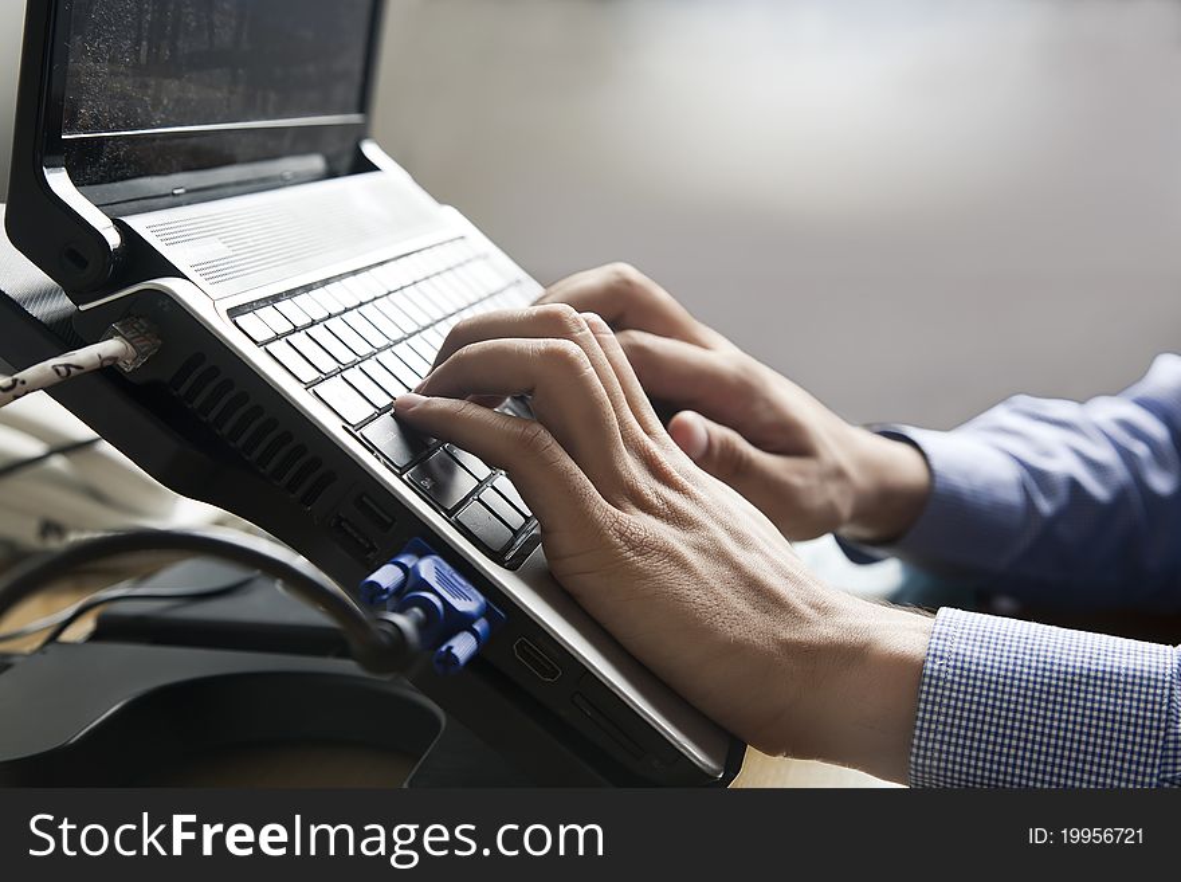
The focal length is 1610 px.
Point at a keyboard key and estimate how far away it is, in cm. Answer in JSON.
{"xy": [442, 479], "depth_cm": 47.7}
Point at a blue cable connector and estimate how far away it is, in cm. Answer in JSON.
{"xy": [434, 604], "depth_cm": 43.1}
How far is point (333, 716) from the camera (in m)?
0.552
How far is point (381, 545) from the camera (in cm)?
45.5
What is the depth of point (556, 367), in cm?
49.7
